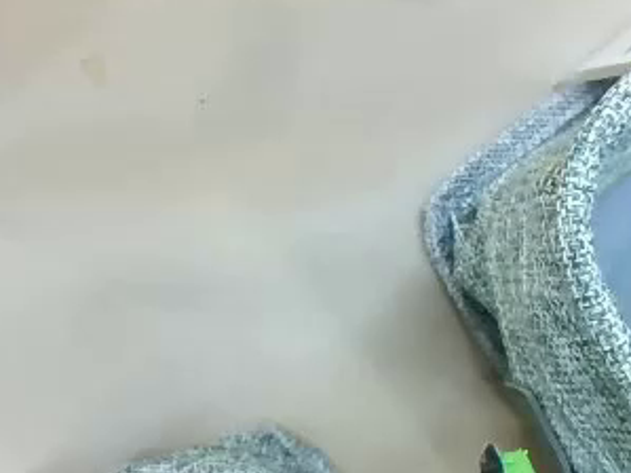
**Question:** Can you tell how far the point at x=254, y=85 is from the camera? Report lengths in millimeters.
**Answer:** 264

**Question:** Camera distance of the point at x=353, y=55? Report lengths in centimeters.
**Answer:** 26.4

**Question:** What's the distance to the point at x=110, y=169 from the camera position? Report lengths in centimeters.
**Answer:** 26.2

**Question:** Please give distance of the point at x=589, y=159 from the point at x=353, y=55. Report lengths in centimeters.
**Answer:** 14.6

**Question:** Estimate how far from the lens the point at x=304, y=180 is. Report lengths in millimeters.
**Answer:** 258

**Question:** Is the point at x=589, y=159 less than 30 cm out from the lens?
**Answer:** yes

